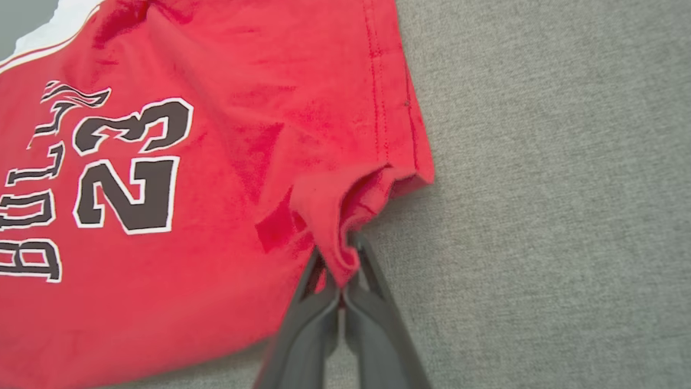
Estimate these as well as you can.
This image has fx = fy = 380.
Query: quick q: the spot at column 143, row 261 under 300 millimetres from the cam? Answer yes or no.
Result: yes
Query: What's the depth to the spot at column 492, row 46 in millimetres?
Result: 186 millimetres
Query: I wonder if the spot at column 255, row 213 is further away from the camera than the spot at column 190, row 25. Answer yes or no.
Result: no
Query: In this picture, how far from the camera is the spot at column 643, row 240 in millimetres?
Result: 138 millimetres
